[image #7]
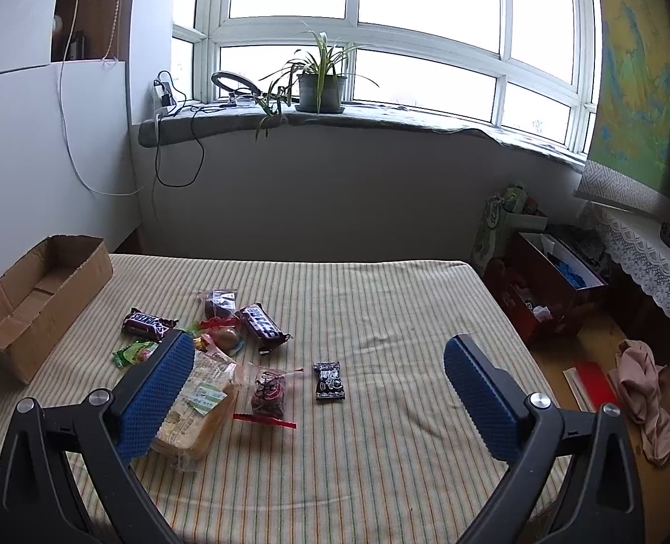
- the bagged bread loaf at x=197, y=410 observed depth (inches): 8.8
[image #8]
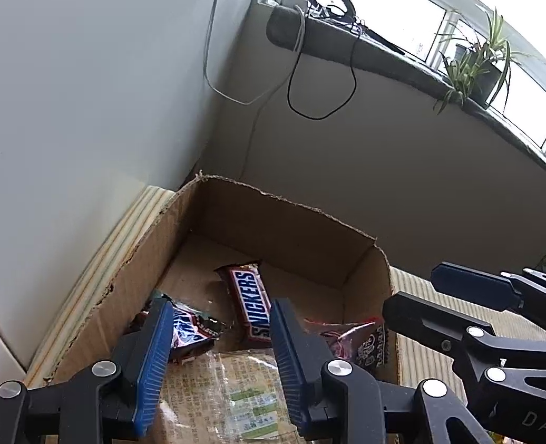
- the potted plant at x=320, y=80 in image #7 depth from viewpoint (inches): 26.2
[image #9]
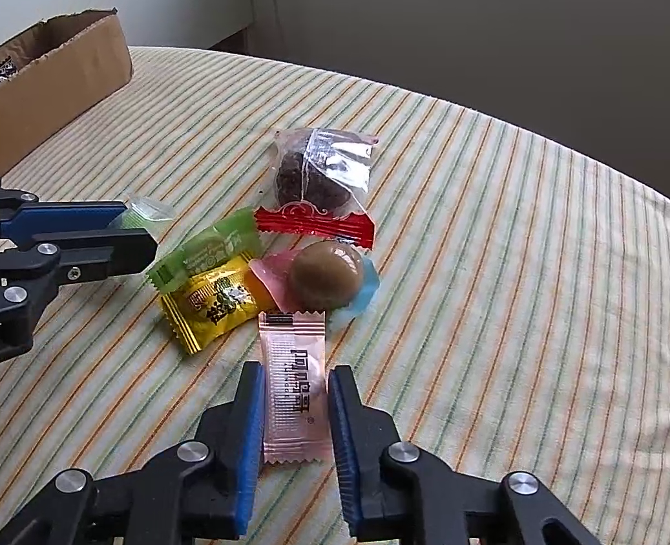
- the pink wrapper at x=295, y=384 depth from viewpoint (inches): 4.9
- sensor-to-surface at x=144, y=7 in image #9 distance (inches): 17.4
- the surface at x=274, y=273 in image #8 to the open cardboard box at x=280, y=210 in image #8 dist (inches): 2.2
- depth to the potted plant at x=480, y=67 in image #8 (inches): 20.8
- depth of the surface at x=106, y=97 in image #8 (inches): 6.8
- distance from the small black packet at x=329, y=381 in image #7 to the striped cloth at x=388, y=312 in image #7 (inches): 5.7
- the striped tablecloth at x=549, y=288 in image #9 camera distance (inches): 6.3
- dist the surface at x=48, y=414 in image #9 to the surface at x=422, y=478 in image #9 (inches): 5.3
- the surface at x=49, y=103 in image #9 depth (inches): 8.4
